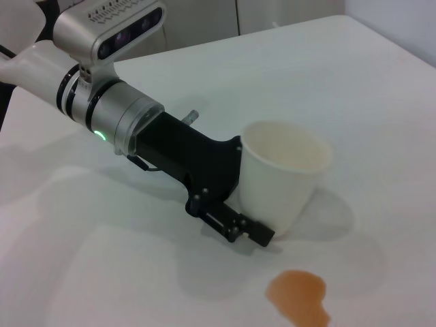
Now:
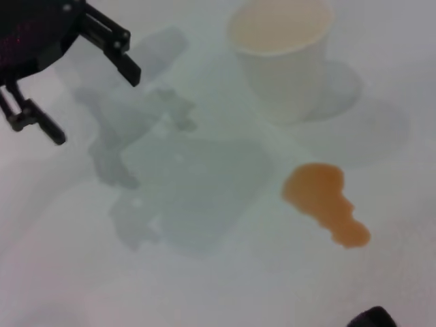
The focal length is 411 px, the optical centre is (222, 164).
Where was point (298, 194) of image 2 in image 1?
[281, 296]
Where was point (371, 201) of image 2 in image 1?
[347, 317]
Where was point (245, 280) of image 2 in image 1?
out of view
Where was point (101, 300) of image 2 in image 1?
out of view
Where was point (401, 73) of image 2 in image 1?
[393, 209]
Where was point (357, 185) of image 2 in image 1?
[337, 300]
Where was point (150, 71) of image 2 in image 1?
hidden
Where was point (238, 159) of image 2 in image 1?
[233, 251]
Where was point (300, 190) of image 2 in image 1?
[283, 292]
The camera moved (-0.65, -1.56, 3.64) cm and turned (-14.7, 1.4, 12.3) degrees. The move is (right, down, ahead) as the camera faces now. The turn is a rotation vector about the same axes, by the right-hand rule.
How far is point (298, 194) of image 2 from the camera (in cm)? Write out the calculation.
In image 1: (281, 296)
Lens distortion: small
With the camera's turn undone = (281, 296) rotated by (14.7, -1.4, -12.3) degrees = (283, 173)
Shift in y = 173 - 194 = -21 px
Pixels from centre = 173 - 164 = 9 px
Depth = (focal length * move down - pixels from centre * move ahead) / shift = (411 * (-1.56) - 9 * 3.64) / (-21) = (-641.16 - 32.76) / (-21) = -673.92 / (-21) = 32.1 cm
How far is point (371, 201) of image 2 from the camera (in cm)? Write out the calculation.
In image 1: (347, 317)
Lens distortion: small
With the camera's turn undone = (347, 317) rotated by (14.7, -1.4, -12.3) degrees = (347, 179)
Shift in x = 347 - 371 = -24 px
Pixels from centre = 347 - 222 = 125 px
Depth = (focal length * move right - pixels from centre * move ahead) / shift = (411 * (-0.65) - 125 * 3.64) / (-24) = (-267.15 - 455) / (-24) = -722.15 / (-24) = 30.1 cm
